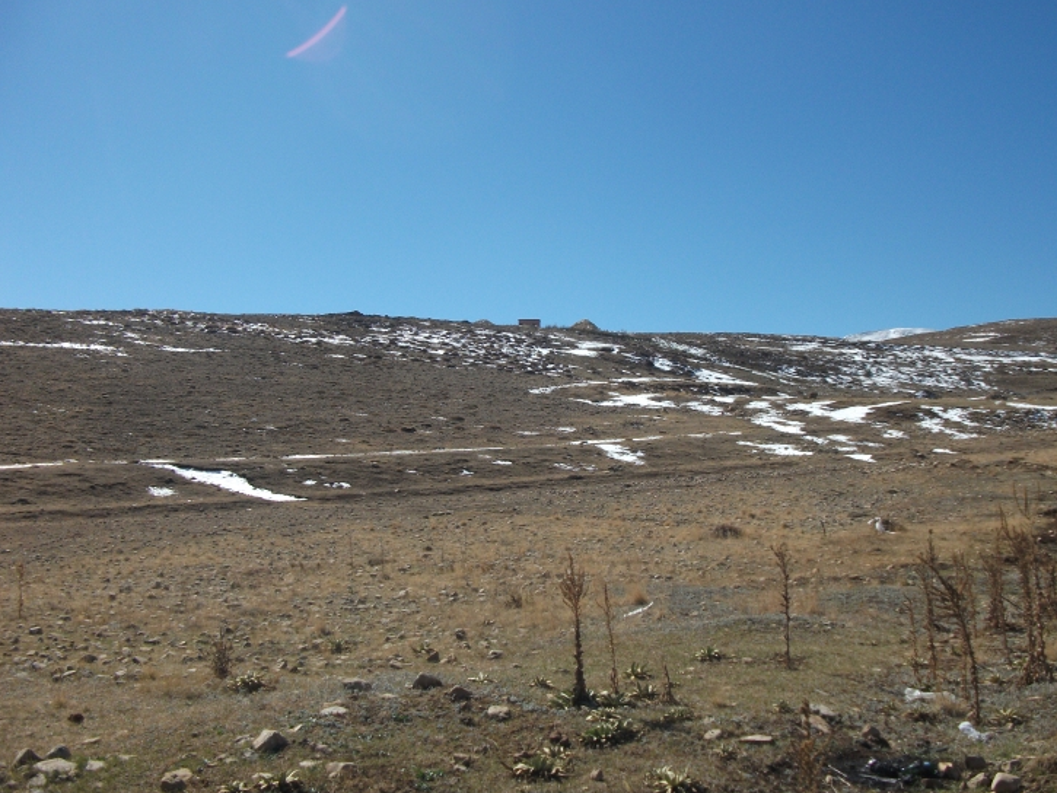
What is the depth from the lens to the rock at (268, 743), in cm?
727.7
